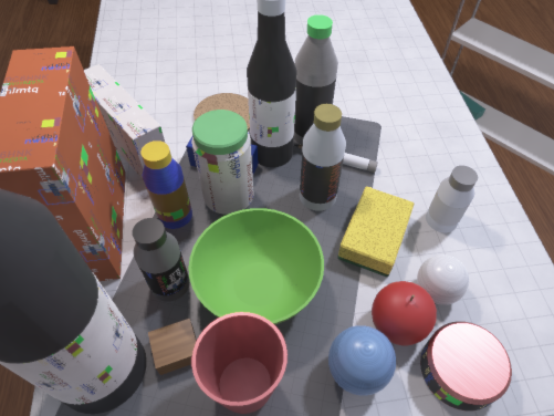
How far away does the can @ (x=466, y=366) sit from the point where this was shot? Roughly is fine. Tell me briefly.
Roughly 17 in.
how far away is the jar @ (x=223, y=160) from the camera in this shot
Roughly is fine. Tell me briefly.
Approximately 20 in.
Guess how far the bottle @ (x=166, y=185) is from the lens. Roughly is fine. Tell me briefly.
The camera is 20 in from the bottle @ (x=166, y=185).
Range to the surface at (x=11, y=234)? Roughly is fine. Tell me briefly.
It's roughly 10 in from the lens.
Please determine how far apart the bottle @ (x=166, y=185) and the can @ (x=466, y=366) are. Roughly is fine. Tell me briefly.
roughly 15 in
